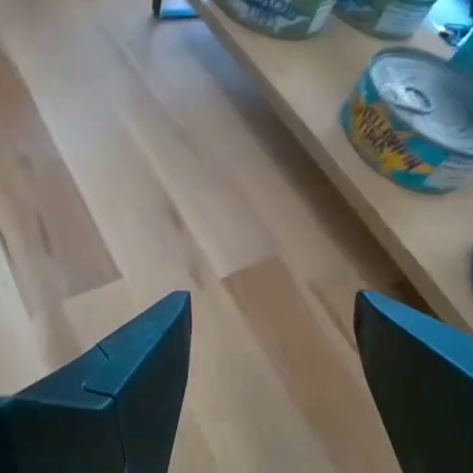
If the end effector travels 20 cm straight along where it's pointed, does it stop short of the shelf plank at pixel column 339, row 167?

no

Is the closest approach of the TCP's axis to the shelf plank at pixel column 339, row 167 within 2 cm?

no

